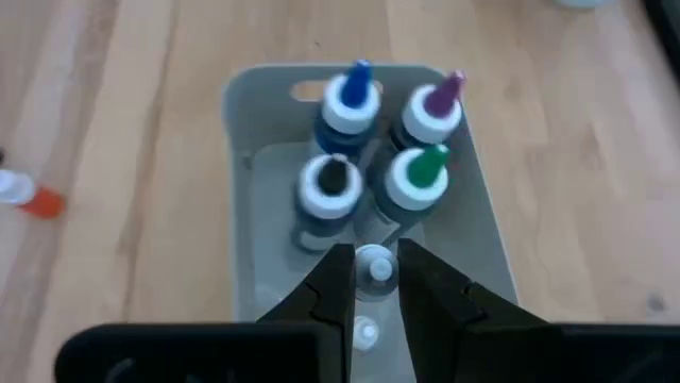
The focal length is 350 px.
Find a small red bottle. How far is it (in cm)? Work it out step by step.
Pixel: (24, 195)
Edges: (24, 209), (34, 182)
Size in the image = √((34 − 24)² + (209 − 182)²) = 29 px
Physical size ≈ 1.7 cm
Distance from the camera = focal length × physical size / size in the image = 350 × 1.7 / 29 = 20.5 cm
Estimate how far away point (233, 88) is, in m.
0.184
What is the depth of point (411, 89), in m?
0.216
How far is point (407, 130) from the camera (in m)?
0.183
